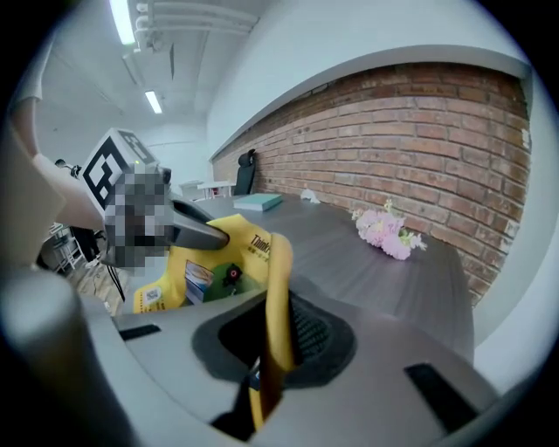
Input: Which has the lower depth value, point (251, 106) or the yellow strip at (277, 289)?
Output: the yellow strip at (277, 289)
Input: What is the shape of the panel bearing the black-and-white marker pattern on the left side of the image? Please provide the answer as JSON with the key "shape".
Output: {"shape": "square"}
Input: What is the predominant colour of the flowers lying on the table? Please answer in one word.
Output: Pink
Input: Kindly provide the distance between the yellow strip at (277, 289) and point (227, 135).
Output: 2.160 m
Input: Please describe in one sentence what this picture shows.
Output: The picture shows a yellow bag with items inside near the gripper, beside a dark table holding pink flowers, with a brick wall behind it.
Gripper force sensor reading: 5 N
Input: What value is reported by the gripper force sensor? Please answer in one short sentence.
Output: The gripper force sensor reports 5 N.
